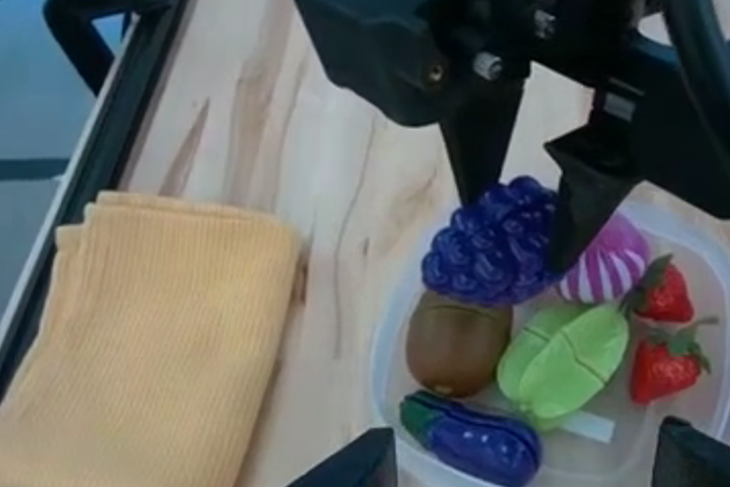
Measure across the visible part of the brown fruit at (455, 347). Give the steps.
Actual size ~ 4.6 cm
Opposite edges: (405, 336), (497, 356)
Size in pixels = sqrt((497 - 405)**2 + (356 - 336)**2) = 94 px
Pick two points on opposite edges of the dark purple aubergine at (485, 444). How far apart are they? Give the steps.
Actual size ~ 7.2 cm
Opposite edges: (400, 416), (540, 463)
Size in pixels = sqrt((540 - 400)**2 + (463 - 416)**2) = 148 px
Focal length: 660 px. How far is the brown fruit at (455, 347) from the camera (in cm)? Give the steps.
Depth = focal length * actual size / size in pixels = 660 * 4.6 / 94 = 32.3 cm
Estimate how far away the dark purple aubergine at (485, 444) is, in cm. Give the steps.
Depth = focal length * actual size / size in pixels = 660 * 7.2 / 148 = 32.1 cm
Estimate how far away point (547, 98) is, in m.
0.452
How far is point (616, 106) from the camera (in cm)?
19.3
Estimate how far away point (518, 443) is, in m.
0.299
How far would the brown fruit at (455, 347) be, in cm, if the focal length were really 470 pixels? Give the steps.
Depth = focal length * actual size / size in pixels = 470 * 4.6 / 94 = 23.0 cm
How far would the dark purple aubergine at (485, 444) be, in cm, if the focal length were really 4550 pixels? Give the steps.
Depth = focal length * actual size / size in pixels = 4550 * 7.2 / 148 = 221.4 cm
